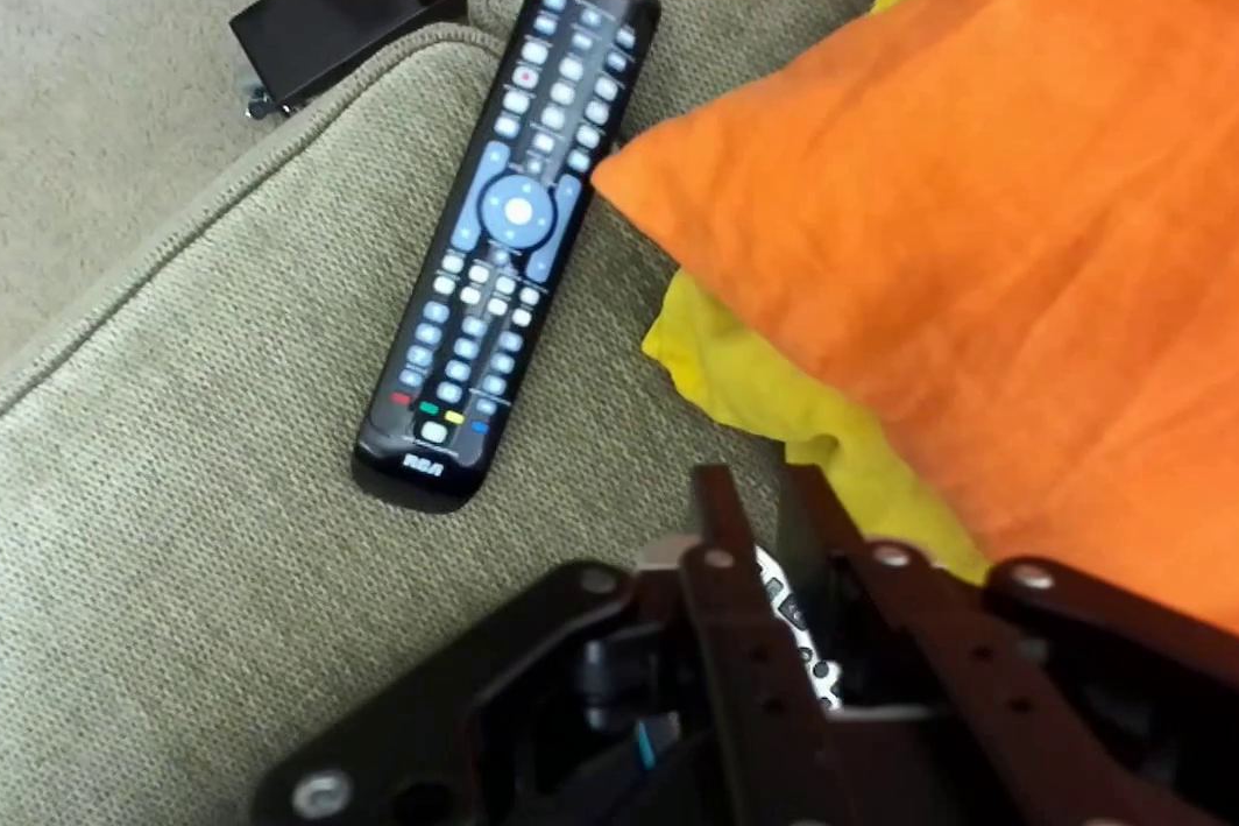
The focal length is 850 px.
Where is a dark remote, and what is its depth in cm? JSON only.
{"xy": [583, 29], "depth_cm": 31.4}
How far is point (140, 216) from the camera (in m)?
0.750
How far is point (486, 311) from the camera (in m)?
0.315
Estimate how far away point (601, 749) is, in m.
0.121
